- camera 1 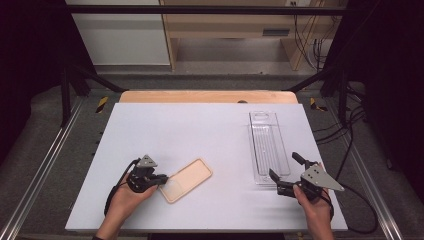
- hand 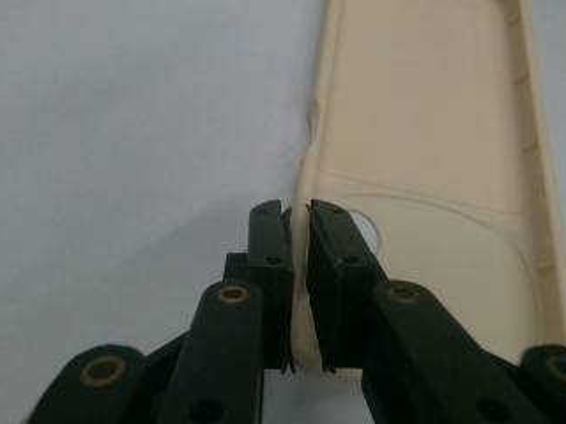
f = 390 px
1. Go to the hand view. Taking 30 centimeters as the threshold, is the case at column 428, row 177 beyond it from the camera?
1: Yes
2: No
2
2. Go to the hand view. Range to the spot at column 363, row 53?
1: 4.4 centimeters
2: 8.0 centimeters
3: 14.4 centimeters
3
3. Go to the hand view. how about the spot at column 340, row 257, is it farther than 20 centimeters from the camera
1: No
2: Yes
1
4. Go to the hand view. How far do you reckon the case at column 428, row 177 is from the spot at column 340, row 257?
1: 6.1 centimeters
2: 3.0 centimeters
1
